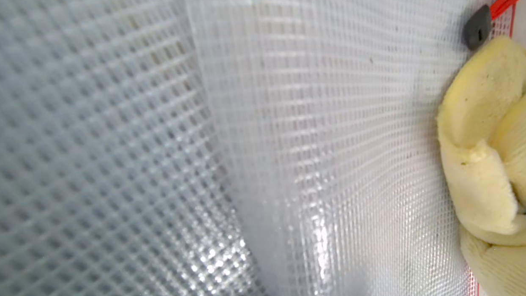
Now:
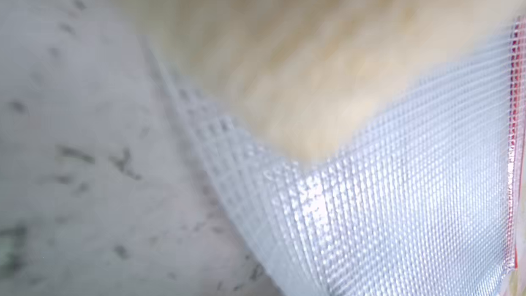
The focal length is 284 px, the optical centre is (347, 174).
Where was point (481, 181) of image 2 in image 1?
hidden
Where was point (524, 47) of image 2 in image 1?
out of view
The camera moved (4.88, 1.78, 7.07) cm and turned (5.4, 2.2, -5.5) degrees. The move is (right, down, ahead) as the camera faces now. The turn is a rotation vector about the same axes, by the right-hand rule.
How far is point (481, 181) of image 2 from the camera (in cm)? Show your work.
In image 1: hidden, so can't triangulate
Estimated depth ≈ 14.0 cm
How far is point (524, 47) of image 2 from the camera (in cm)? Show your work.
In image 1: out of view, so can't triangulate
Estimated depth ≈ 14.4 cm
